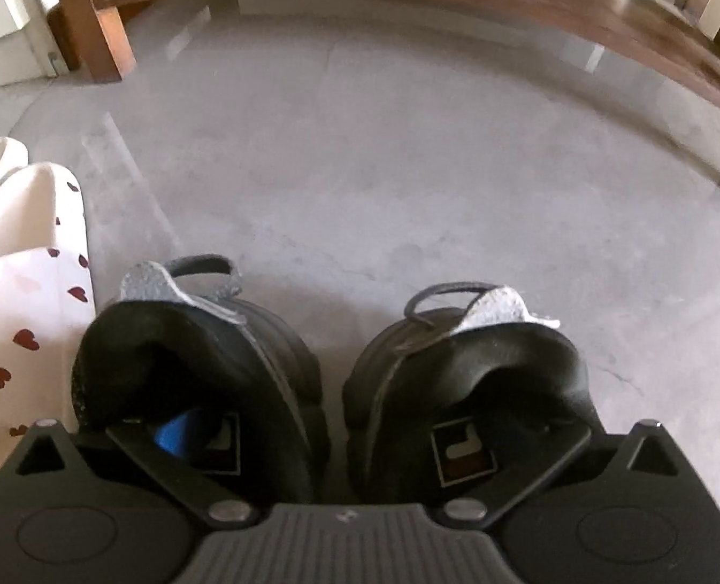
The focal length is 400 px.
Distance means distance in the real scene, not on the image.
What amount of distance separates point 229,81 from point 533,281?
0.881ft

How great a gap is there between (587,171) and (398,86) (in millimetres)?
158

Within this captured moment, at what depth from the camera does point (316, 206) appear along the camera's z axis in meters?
0.23

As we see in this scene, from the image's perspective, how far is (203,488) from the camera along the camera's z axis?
0.06 meters

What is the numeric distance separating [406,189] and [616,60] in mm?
367

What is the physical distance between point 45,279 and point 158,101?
0.617 ft

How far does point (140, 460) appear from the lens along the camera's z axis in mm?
65

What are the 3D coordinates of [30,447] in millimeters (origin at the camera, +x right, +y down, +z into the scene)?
(-70, 33, 59)

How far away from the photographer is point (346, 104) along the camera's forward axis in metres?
0.27

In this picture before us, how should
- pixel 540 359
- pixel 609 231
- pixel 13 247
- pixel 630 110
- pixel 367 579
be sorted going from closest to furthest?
pixel 367 579
pixel 540 359
pixel 13 247
pixel 609 231
pixel 630 110

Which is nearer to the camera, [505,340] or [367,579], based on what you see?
[367,579]

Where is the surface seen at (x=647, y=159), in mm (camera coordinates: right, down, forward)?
(254, -119, 274)

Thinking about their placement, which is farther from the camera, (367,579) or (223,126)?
(223,126)

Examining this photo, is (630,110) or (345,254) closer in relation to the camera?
(345,254)

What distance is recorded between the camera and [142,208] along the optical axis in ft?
0.74

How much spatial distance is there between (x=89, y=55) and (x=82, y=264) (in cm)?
22.5

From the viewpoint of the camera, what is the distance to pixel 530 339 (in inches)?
3.57

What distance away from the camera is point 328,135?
0.836ft

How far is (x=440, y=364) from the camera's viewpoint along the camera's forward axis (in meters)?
0.09

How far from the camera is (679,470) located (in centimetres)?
5.6

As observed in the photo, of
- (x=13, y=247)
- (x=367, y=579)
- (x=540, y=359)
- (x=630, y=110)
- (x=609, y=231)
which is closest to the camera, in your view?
(x=367, y=579)

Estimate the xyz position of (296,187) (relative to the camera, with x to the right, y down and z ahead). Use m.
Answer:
(-0.039, -0.064, 0.236)

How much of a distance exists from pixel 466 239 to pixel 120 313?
18.9cm
